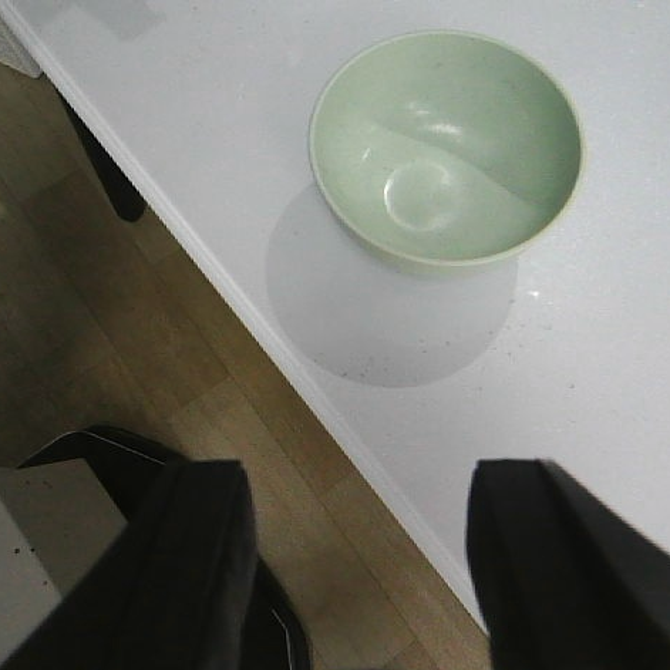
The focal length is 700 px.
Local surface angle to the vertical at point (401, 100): 29°
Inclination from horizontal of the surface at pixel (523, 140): 57°
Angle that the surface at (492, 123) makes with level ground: 55°
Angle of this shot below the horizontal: 71°
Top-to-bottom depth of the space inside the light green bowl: 5cm
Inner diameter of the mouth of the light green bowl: 12cm
